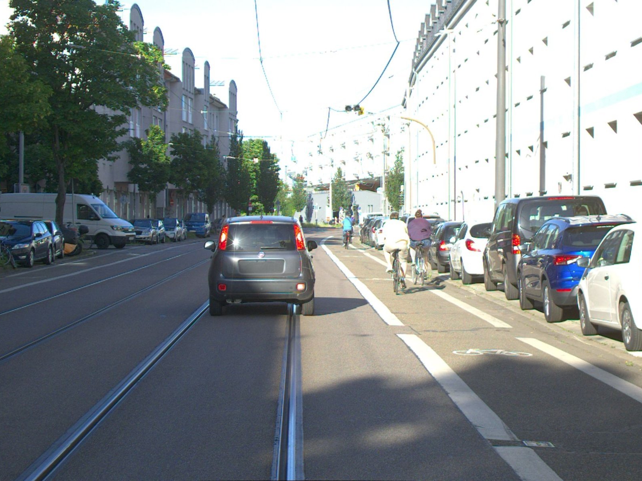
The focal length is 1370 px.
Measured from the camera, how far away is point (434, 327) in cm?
1925

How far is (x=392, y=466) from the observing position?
8409 mm

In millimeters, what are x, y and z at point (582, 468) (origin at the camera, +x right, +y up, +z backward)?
(1597, -1387, -8444)

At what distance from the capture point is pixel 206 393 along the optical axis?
38.1 feet

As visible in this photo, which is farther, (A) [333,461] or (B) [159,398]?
(B) [159,398]

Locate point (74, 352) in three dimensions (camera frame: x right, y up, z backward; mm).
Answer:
(-2689, -1211, -14926)

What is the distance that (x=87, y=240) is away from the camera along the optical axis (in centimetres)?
5311

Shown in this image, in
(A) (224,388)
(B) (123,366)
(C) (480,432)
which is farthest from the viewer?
(B) (123,366)

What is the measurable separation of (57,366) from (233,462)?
5.60 metres

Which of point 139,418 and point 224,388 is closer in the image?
point 139,418

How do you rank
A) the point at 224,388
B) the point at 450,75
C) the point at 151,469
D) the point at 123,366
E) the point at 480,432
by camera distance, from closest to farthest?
the point at 151,469
the point at 480,432
the point at 224,388
the point at 123,366
the point at 450,75

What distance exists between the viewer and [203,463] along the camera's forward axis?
331 inches

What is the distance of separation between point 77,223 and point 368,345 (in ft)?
139

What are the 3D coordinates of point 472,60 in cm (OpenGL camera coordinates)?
(687, 813, -6270)

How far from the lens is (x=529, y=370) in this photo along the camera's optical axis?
13.8 m

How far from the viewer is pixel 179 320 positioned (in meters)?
19.5

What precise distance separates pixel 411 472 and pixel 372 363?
5.75 m

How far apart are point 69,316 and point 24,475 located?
40.1ft

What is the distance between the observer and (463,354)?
15.1 meters

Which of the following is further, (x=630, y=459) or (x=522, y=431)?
(x=522, y=431)

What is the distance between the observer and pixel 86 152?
55.4m

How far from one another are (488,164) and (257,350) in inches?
1710

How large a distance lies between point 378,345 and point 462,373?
9.08ft
